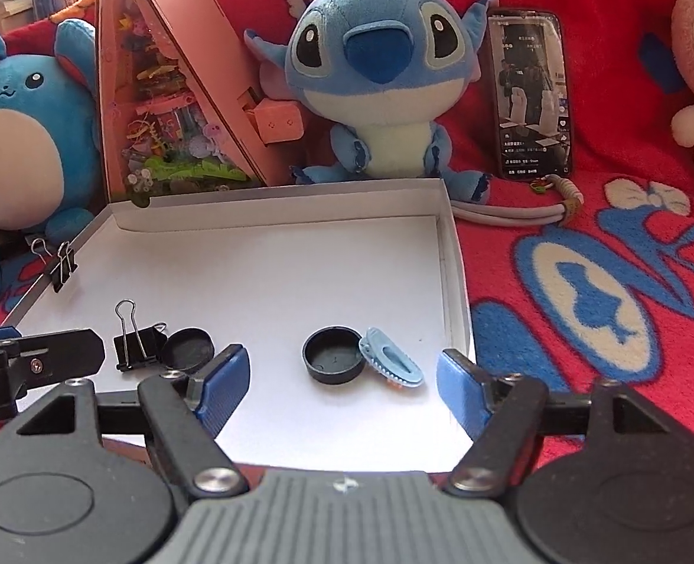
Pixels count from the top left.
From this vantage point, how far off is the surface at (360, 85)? Its depth is about 28.8cm.
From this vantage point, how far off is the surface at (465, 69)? Its depth is about 30.2cm.
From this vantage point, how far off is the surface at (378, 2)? Its depth is about 26.1cm.
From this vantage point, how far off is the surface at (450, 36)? Its depth is about 28.1cm.
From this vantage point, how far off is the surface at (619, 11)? Its depth is about 31.2cm.
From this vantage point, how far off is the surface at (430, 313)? Its depth is about 26.3cm.
